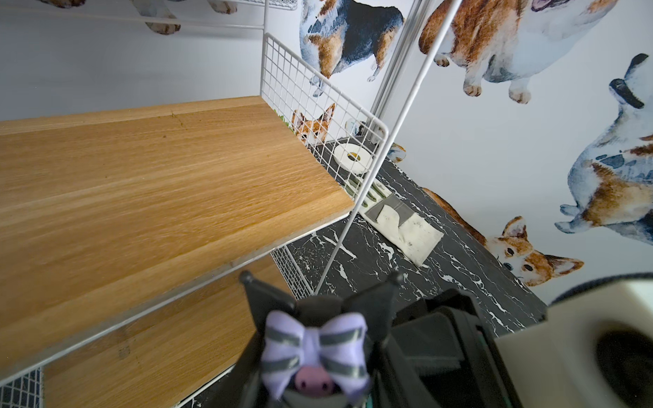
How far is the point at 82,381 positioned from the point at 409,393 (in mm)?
387

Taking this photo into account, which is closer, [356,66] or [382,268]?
[382,268]

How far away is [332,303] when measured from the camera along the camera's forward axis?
0.229ft

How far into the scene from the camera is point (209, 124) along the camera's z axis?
0.23 meters

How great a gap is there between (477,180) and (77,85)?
0.83m

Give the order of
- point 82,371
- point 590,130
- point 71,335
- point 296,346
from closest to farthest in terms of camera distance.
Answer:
1. point 296,346
2. point 71,335
3. point 82,371
4. point 590,130

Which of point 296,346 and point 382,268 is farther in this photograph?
point 382,268

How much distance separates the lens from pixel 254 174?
0.20 metres

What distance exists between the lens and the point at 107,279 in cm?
12.6

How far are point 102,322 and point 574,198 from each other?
73.5cm

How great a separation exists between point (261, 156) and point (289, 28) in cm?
37.0

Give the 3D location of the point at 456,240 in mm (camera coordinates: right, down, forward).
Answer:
(326, 86, 597)

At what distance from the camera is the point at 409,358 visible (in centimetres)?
9.7

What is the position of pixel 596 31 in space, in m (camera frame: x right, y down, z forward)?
(0.474, -0.283, 0.413)

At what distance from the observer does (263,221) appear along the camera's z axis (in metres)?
0.17

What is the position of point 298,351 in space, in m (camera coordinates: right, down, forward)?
(-0.008, 0.036, 0.062)

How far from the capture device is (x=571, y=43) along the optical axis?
438mm

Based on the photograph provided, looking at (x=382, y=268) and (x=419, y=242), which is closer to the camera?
(x=382, y=268)

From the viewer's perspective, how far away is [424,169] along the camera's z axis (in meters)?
0.74

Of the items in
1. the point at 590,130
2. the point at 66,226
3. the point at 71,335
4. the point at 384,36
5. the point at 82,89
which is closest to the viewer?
the point at 71,335

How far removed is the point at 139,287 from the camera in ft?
0.42

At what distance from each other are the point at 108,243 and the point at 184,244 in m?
0.04

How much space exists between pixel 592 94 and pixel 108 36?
81.3cm
